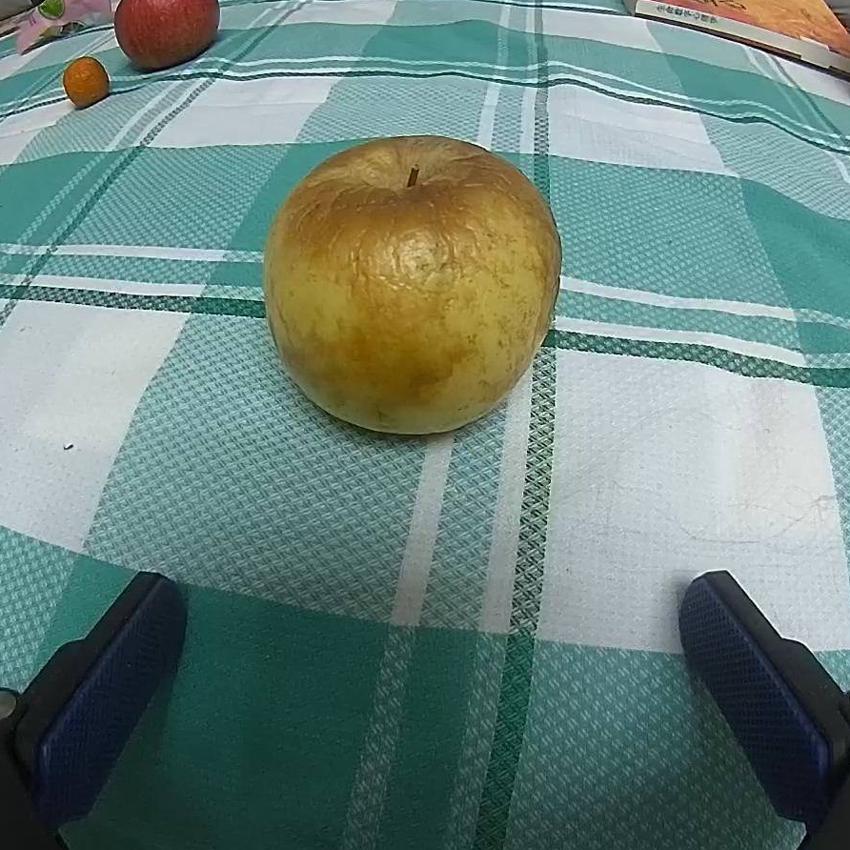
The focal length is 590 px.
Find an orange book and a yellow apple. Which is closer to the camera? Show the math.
Orange book: at (779, 17), depth ≈ 33.7 cm
Yellow apple: at (413, 253), depth ≈ 10.0 cm
Comparison: 10.0 < 33.7
Closer to the camera: yellow apple
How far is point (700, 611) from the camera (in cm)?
9.7
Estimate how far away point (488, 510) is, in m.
0.122
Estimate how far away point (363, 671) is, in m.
0.102
